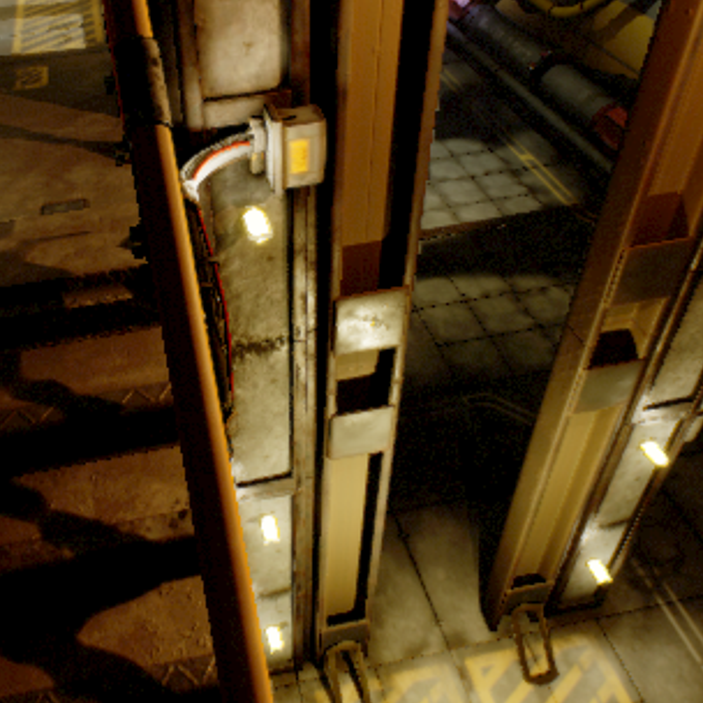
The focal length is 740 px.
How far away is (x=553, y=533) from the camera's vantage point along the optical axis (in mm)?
7384

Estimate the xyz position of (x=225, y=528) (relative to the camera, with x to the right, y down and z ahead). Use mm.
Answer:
(-231, 298, 1334)

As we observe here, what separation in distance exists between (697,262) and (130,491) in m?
3.92

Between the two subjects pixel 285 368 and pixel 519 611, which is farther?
pixel 519 611

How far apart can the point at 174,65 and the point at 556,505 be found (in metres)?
5.34

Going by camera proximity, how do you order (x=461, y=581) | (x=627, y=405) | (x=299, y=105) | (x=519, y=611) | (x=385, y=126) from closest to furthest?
(x=299, y=105) < (x=385, y=126) < (x=627, y=405) < (x=519, y=611) < (x=461, y=581)

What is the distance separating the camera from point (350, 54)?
3194 mm

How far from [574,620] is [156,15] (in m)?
7.37

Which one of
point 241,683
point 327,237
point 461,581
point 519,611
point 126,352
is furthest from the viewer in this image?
point 461,581

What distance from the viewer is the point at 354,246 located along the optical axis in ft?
13.9

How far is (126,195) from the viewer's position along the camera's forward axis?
9.40ft

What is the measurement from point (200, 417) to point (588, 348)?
434cm

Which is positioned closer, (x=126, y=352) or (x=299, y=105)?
(x=126, y=352)

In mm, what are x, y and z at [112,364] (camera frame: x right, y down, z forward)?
(-861, 42, 2564)

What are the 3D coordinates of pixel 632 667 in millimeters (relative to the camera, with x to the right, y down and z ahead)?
(2458, 2816, 8143)

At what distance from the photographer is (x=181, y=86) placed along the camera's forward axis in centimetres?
306

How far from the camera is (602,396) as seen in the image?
573 cm

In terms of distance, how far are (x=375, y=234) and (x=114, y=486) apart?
89.1 inches

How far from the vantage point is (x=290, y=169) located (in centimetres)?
336

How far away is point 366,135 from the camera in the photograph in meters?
3.73

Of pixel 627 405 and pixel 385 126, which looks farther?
pixel 627 405

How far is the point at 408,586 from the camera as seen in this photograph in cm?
843

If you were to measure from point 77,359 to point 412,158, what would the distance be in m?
2.04
